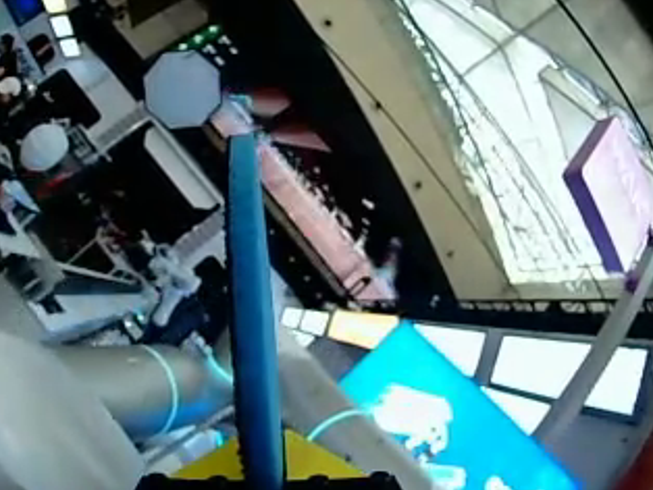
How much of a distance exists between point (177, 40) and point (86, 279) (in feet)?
14.643

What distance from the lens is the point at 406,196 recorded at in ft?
21.977

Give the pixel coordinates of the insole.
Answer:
(250, 297)

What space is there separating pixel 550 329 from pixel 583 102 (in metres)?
2.605

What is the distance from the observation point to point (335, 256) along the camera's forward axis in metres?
7.037

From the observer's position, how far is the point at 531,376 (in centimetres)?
316.0

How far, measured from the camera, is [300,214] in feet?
22.412

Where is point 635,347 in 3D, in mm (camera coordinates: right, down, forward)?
(2203, 680, 2484)

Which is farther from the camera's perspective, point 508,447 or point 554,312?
point 554,312

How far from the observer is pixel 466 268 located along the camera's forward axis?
21.365 feet

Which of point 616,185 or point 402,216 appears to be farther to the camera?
point 402,216

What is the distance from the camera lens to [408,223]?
22.479ft

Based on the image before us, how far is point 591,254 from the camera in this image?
462.0 cm

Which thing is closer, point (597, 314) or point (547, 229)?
point (597, 314)

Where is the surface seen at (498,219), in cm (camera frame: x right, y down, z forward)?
(237.3, -36.9, 575.2)

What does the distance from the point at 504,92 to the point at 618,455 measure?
170.67 inches

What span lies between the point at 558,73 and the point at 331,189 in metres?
3.856

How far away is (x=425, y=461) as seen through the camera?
56.28 inches
